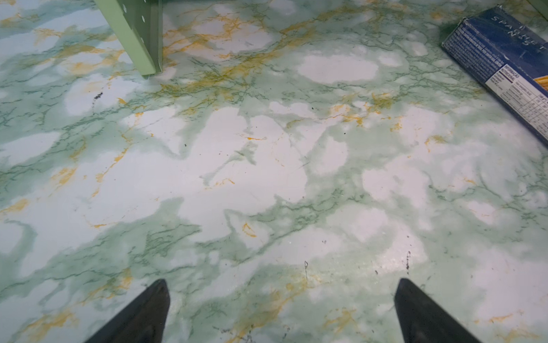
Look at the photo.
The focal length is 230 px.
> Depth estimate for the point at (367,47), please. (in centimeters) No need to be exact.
25 centimeters
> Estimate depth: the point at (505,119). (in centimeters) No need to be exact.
22 centimeters
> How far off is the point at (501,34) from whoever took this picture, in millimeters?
211 millimeters
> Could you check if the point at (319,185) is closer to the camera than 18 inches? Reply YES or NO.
YES
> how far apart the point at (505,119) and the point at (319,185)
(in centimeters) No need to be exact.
20 centimeters
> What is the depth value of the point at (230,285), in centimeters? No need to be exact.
16 centimeters
